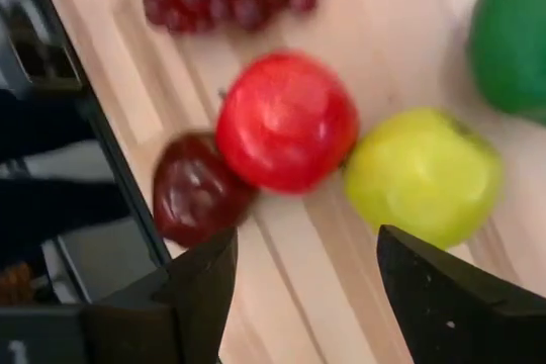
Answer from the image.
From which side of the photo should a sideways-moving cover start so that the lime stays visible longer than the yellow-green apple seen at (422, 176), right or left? left
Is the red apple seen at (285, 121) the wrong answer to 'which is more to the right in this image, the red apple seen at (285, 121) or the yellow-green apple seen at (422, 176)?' yes
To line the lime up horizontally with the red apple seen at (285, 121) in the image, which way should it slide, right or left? left
